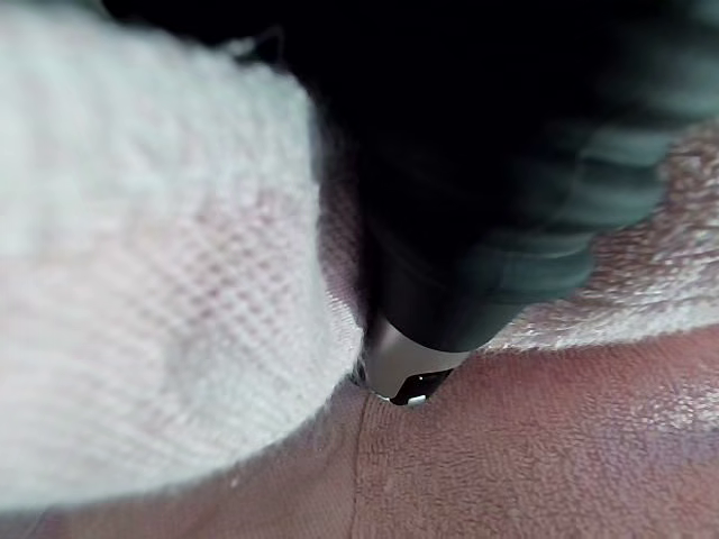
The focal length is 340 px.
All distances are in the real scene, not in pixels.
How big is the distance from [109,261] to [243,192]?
0.076 feet

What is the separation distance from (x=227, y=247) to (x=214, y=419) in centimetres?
3.8

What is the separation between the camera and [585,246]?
71mm

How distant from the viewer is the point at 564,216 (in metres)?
0.061

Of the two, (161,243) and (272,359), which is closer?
(161,243)

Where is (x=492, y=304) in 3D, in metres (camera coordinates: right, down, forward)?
(0.027, 0.005, 0.076)

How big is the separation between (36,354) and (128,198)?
0.027 m

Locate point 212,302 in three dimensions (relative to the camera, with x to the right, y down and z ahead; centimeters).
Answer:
(-2.9, 0.4, 6.3)

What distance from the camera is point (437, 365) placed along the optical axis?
8.0cm

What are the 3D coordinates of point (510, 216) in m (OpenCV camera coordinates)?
(0.026, -0.012, 0.063)

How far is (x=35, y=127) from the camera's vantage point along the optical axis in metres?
0.041

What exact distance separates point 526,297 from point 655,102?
0.130 ft

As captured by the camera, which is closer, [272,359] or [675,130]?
[675,130]

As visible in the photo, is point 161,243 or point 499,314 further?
point 499,314

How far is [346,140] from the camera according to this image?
2.93 inches

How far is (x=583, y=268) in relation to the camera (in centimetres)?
7.3

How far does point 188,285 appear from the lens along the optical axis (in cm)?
6.0

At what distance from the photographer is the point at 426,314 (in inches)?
3.10

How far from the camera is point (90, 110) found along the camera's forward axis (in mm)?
45

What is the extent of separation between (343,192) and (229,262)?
0.098 feet
